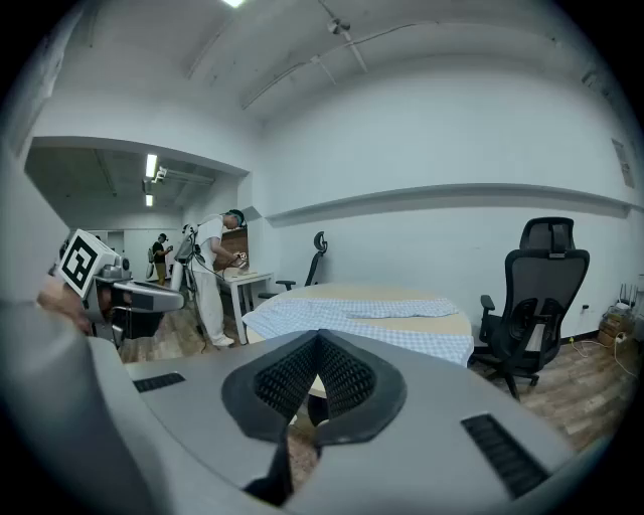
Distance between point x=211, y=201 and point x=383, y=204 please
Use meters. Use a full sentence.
The direct distance between point x=211, y=201 and point x=383, y=204 works out to 3.77 metres.

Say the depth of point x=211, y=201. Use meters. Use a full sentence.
The image puts point x=211, y=201 at a depth of 3.14 metres.

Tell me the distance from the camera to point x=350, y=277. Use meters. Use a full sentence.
The camera is separated from point x=350, y=277 by 1.54 metres.

